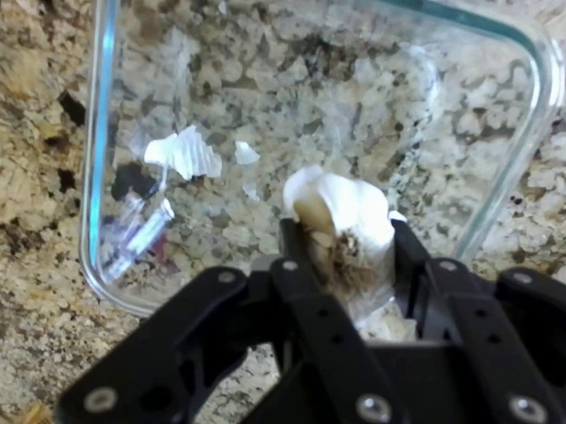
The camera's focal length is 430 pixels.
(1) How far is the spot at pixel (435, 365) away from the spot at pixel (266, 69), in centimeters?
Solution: 16.2
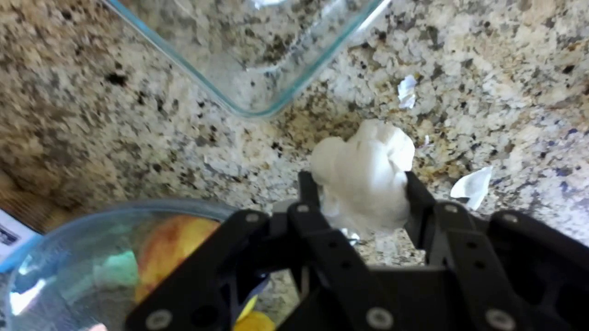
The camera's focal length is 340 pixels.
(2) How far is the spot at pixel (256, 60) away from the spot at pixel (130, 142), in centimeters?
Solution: 14.7
